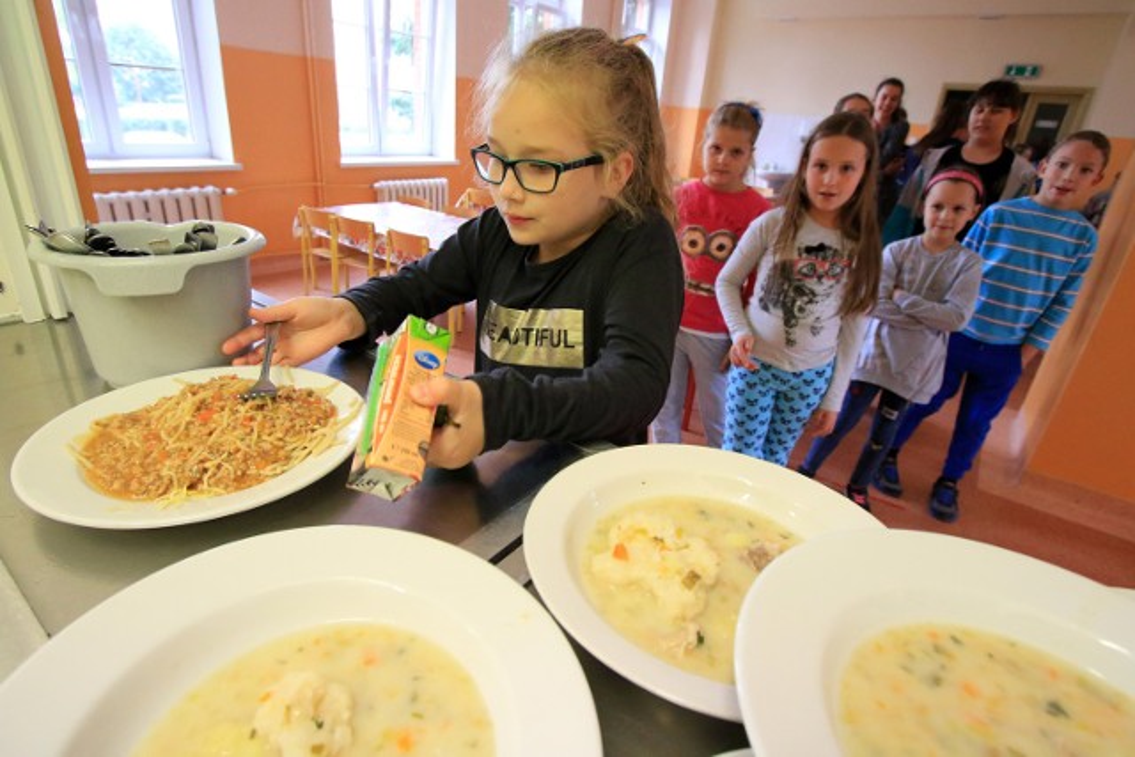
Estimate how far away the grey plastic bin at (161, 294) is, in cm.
89.2
